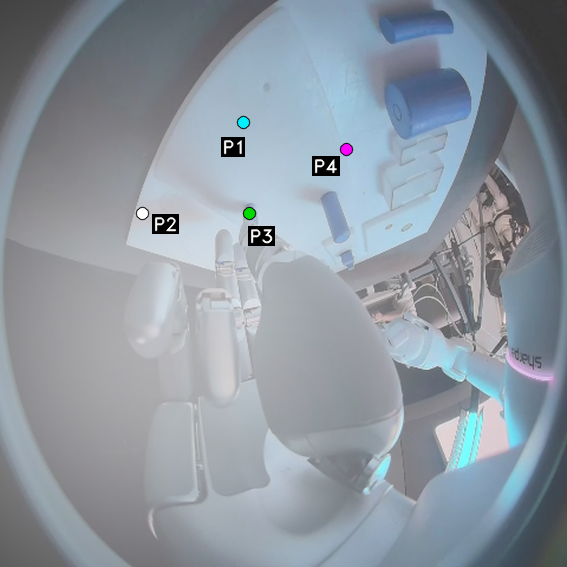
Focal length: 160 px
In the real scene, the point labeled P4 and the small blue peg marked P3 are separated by 9.4 cm, point to point.
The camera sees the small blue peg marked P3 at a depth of 12.9 cm.
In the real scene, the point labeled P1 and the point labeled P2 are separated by 12.3 cm, point to point.
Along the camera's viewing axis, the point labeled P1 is 7.9 cm out.
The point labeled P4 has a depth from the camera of 10.9 cm.
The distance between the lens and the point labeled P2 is 11.8 cm.
